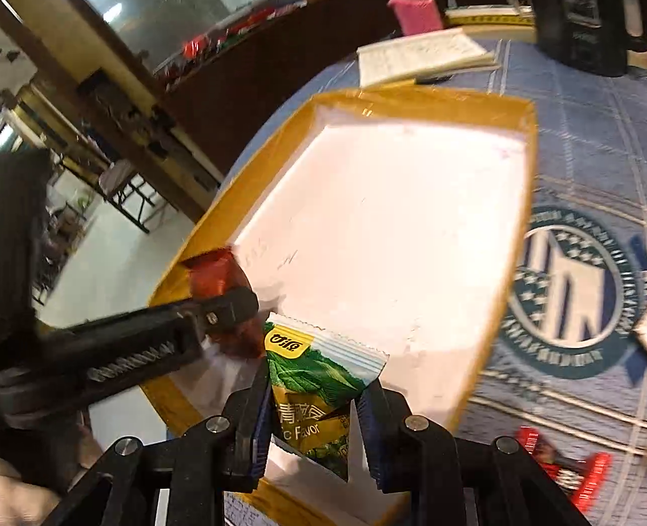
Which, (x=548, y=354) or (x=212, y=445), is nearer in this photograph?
(x=212, y=445)

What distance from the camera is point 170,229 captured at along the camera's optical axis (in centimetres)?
199.9

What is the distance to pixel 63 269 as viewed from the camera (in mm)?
3075

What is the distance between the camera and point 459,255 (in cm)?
18.5

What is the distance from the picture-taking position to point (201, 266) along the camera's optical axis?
0.557 feet

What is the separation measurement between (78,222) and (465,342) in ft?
15.830

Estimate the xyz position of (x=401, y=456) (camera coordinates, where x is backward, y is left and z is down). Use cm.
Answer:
(-6.8, -2.1, 5.0)

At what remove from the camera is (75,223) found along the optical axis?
10.871 ft

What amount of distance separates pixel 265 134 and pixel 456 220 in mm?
377

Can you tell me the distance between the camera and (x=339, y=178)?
271mm

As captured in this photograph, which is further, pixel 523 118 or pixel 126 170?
pixel 126 170

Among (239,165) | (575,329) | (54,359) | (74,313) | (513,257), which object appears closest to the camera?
(54,359)

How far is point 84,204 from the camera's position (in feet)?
11.502

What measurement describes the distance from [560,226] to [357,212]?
155mm

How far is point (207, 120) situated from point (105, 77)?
0.491 metres

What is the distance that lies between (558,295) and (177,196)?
1417 mm

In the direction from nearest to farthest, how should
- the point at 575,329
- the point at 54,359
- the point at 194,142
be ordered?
the point at 54,359, the point at 575,329, the point at 194,142

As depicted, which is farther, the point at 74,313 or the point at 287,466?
the point at 74,313

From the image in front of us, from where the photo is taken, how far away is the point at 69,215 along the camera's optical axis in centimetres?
324.1

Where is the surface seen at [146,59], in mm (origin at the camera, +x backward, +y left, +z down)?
(-883, 689, -829)

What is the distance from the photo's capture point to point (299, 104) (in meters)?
0.488

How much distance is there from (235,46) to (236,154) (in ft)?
1.578

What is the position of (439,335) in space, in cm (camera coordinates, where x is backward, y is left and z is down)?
(-16.3, -6.6, 4.0)
